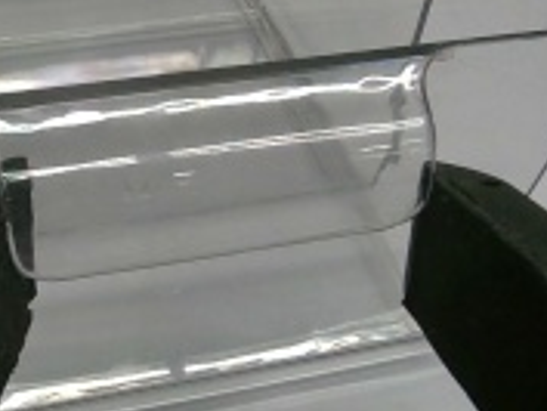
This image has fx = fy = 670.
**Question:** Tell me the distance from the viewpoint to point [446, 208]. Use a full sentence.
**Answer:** From the viewpoint of this photo, point [446, 208] is 9.5 cm away.

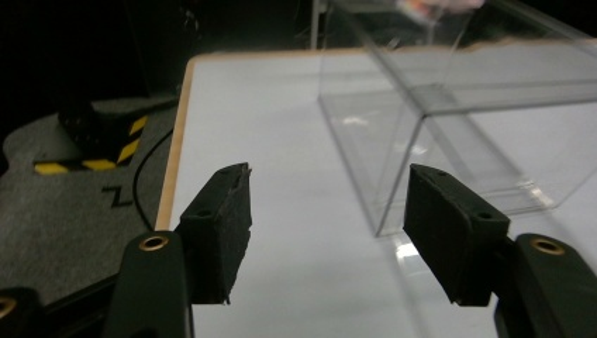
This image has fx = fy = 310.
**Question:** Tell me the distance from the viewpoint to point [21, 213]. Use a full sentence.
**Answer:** From the viewpoint of this photo, point [21, 213] is 91.3 cm away.

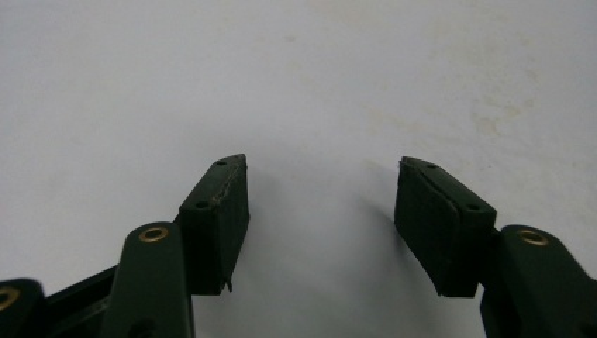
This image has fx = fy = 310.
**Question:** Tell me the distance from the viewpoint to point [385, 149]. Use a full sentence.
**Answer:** From the viewpoint of this photo, point [385, 149] is 13.3 cm away.

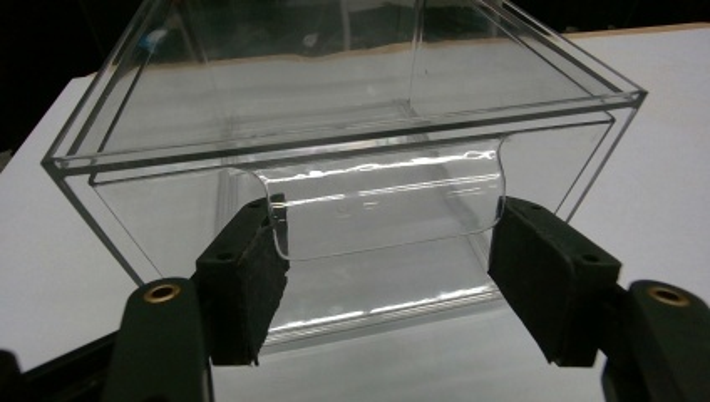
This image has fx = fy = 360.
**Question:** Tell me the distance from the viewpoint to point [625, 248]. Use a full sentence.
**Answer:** From the viewpoint of this photo, point [625, 248] is 20.6 cm away.

